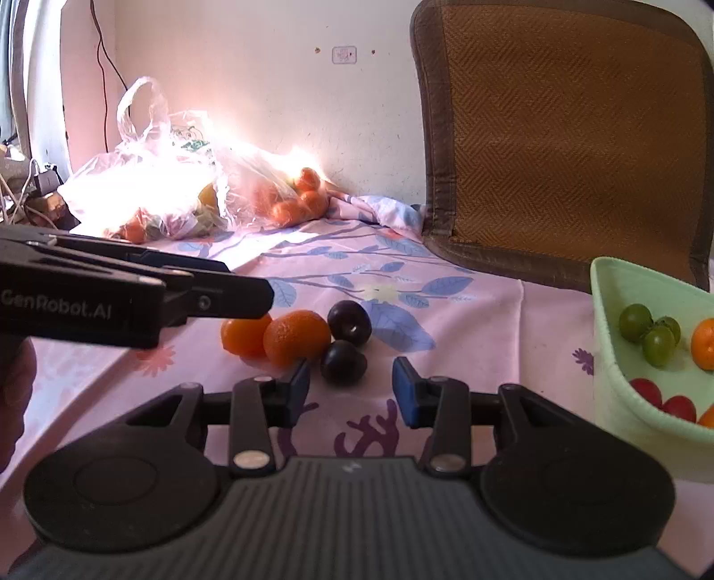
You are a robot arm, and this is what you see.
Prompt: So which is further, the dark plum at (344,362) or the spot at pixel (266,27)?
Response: That's the spot at pixel (266,27).

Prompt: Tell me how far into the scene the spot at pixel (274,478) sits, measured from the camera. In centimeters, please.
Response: Roughly 5.1 cm.

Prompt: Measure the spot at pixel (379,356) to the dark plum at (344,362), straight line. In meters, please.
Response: Around 0.044 m, point to point.

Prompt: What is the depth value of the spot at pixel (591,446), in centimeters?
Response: Roughly 5.1 cm.

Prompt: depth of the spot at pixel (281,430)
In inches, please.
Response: I'd estimate 5.9 in.

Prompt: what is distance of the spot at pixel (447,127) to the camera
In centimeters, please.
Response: The spot at pixel (447,127) sits about 33.0 cm away.

